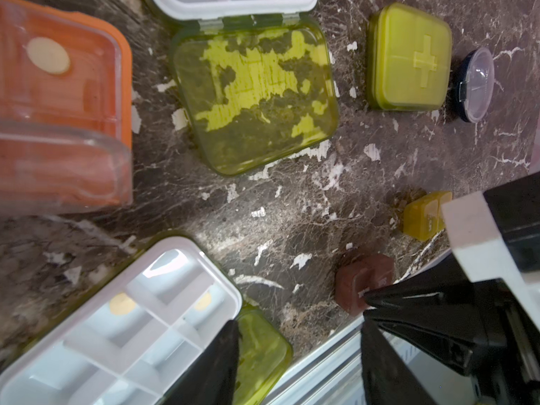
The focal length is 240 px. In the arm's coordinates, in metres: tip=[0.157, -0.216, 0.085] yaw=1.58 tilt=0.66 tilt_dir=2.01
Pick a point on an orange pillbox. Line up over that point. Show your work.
Orange pillbox: at (41, 79)
Where the gripper would land: (231, 258)
Gap right in the picture ≈ -0.071 m
Gap up in the picture ≈ 0.092 m
Picture right, in the arm's axes = (cos(yaw), sin(yaw)) = (cos(1.58), sin(1.58)) = (-0.009, 1.000)
Picture up, in the arm's axes = (-sin(yaw), cos(yaw)) = (-1.000, -0.009)
Move = gap right × picture right + gap up × picture up = -0.071 × (-0.009, 1.000) + 0.092 × (-1.000, -0.009) = (-0.091, -0.072) m
Target = tip + move = (0.157, -0.216) + (-0.091, -0.072) = (0.066, -0.288) m
Distance to move = √((-0.091)² + (-0.072)²) = 0.116 m
Lined up to begin with (within 0.02 m)? 0.116 ≥ 0.02, so no
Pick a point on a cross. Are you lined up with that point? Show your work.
Cross: at (426, 61)
Where the gripper would land: (231, 258)
Gap right in the picture ≈ 0.167 m
Gap up in the picture ≈ 0.133 m
Picture right, in the arm's axes = (cos(yaw), sin(yaw)) = (cos(1.58), sin(1.58)) = (-0.009, 1.000)
Picture up, in the arm's axes = (-sin(yaw), cos(yaw)) = (-1.000, -0.009)
Move = gap right × picture right + gap up × picture up = 0.167 × (-0.009, 1.000) + 0.133 × (-1.000, -0.009) = (-0.135, 0.166) m
Target = tip + move = (0.157, -0.216) + (-0.135, 0.166) = (0.022, -0.050) m
Distance to move = √((-0.135)² + 0.166²) = 0.214 m
Lined up (within 0.02 m)? 0.214 ≥ 0.02, so no
